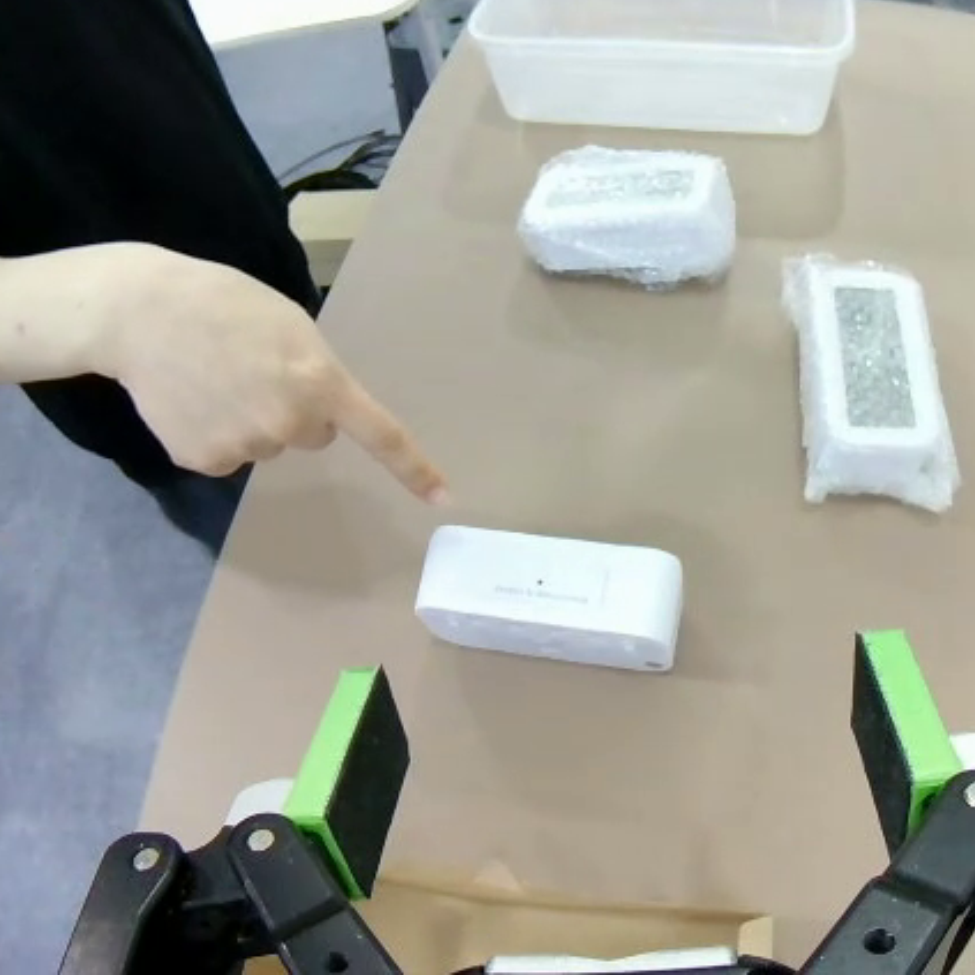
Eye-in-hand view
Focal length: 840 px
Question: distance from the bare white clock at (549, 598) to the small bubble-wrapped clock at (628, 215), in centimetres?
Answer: They're about 28.1 cm apart.

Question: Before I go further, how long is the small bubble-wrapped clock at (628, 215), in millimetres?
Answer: Probably 152 mm.

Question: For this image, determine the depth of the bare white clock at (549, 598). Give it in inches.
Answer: I'd say 16.1 in.

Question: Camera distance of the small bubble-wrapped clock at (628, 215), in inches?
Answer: The camera is 22.2 in from the small bubble-wrapped clock at (628, 215).

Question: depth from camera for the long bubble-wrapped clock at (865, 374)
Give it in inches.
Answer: Somewhere near 19.2 in.

